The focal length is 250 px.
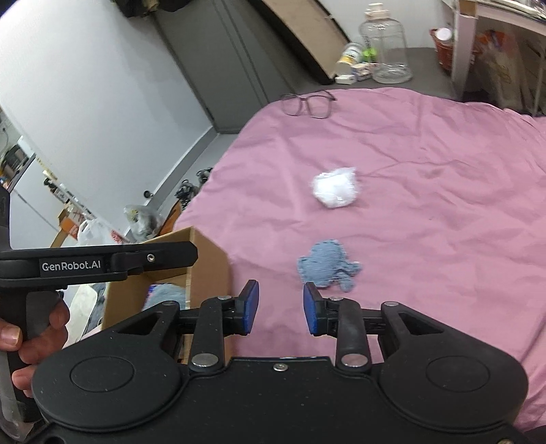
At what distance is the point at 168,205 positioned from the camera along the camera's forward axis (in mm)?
1364

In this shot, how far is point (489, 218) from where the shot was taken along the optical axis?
0.247 m

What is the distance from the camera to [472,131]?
329mm

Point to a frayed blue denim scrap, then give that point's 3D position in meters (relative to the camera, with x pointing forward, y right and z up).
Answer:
[328,266], at (0.291, 0.055, -0.048)

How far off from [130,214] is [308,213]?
1105 mm

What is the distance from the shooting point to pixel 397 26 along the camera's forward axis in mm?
446

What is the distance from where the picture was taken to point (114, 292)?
0.301 metres

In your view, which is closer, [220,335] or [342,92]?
[220,335]

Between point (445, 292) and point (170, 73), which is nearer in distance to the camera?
point (445, 292)

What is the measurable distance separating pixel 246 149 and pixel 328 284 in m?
0.347

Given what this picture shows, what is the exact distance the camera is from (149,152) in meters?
1.287

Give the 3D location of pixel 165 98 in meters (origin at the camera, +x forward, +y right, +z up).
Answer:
(1.273, -0.684, 0.755)

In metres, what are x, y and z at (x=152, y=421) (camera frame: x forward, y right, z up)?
(0.034, -0.025, -0.038)

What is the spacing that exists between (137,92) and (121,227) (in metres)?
0.764

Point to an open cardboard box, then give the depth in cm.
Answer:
(205,259), 29.4 cm

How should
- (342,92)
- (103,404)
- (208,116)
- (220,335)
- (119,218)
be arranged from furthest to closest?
(208,116) → (119,218) → (342,92) → (220,335) → (103,404)

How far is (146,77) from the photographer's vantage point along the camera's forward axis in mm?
1125

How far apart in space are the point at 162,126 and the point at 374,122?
4.278 ft

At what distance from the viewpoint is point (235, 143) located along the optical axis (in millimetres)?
551
